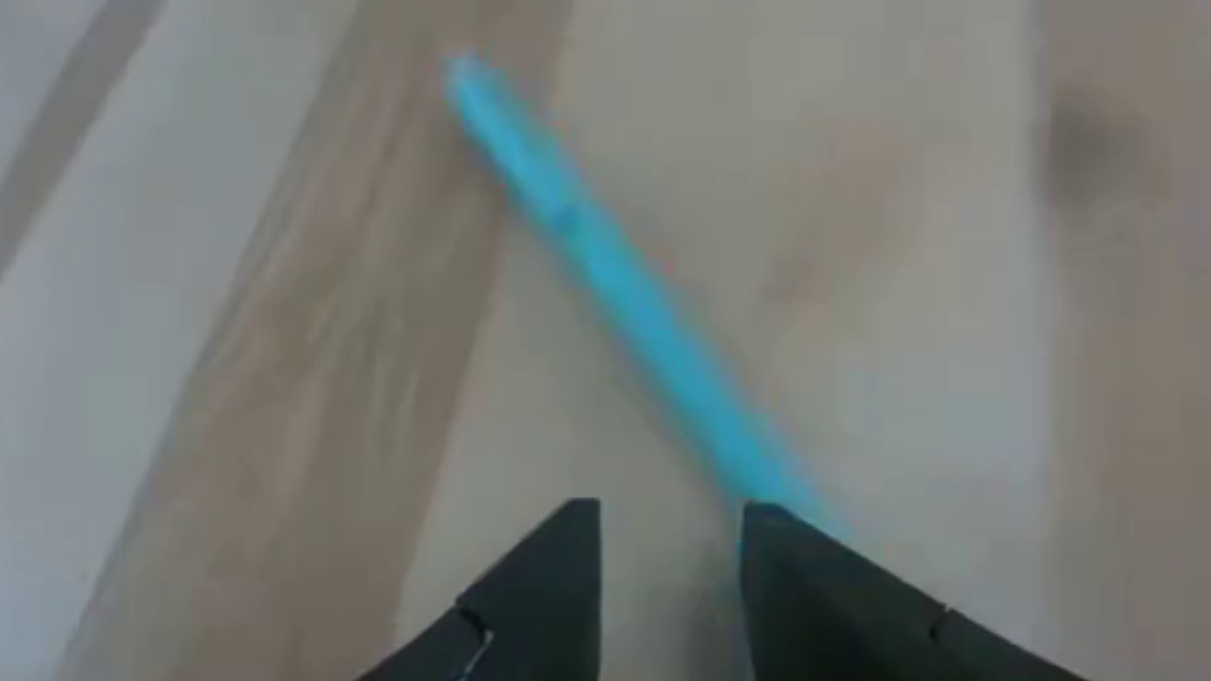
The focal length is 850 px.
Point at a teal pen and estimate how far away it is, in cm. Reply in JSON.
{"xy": [761, 475], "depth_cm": 11.8}
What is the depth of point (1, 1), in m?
0.19
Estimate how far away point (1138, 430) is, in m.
0.12
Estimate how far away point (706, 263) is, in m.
0.14
